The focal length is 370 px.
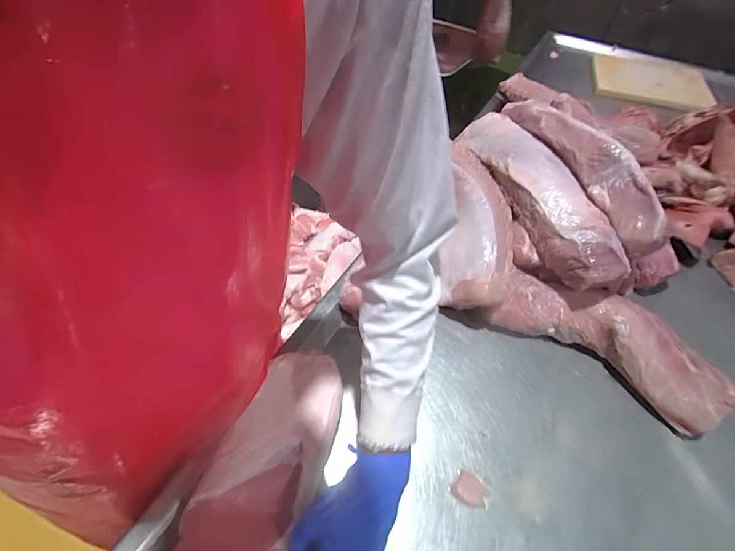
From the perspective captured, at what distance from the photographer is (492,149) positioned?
2.489 feet

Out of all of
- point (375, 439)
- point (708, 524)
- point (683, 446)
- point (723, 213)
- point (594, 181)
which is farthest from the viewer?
point (723, 213)

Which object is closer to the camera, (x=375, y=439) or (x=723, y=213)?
(x=375, y=439)

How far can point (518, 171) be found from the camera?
67.2 centimetres

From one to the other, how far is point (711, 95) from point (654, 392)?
131.3 cm

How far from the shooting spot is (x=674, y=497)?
48.5cm

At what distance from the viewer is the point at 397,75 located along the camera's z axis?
0.261 meters

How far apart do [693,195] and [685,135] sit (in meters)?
0.447

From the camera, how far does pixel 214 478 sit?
41.5 centimetres

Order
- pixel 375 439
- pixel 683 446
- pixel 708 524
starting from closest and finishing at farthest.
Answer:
pixel 375 439
pixel 708 524
pixel 683 446

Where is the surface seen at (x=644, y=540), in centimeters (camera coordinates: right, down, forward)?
(33.9, 32.6, 45.3)

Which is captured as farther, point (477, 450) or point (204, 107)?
point (477, 450)

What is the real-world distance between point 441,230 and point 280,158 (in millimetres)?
180

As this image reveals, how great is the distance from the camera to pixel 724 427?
0.532 metres

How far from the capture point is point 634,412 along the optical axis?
1.900 ft

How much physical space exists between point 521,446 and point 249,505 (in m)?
0.370

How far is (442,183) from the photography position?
0.346m

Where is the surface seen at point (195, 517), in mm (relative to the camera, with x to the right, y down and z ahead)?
(-184, 259, 395)

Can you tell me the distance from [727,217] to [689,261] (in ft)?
0.628

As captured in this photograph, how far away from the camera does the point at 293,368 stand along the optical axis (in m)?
0.494

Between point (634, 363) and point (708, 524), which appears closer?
point (708, 524)

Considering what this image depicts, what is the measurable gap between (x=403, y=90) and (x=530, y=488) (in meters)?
0.514

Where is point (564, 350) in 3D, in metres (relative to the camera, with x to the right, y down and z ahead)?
(0.346, 0.132, 0.650)
